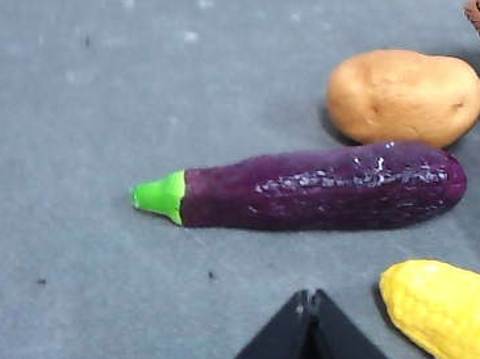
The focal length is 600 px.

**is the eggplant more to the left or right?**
Right

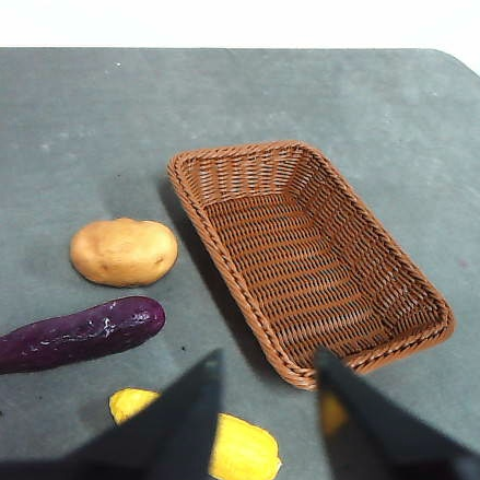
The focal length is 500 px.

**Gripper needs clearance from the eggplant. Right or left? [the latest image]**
Right

